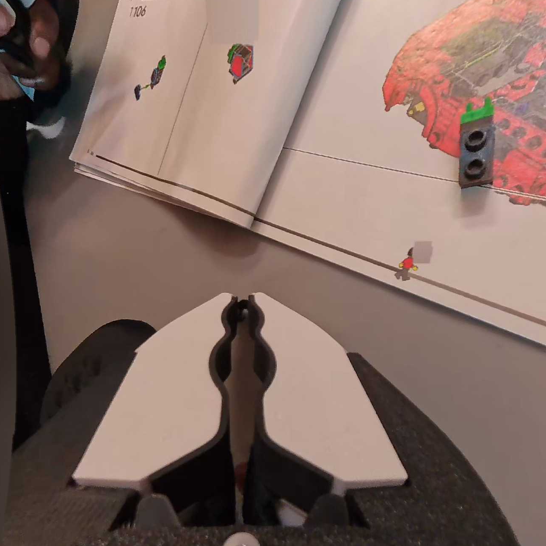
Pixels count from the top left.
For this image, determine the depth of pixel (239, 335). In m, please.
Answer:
0.149 metres
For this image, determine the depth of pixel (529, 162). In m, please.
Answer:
0.106 metres
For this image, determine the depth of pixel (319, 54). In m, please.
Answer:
0.154 metres
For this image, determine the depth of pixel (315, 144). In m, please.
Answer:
0.147 metres
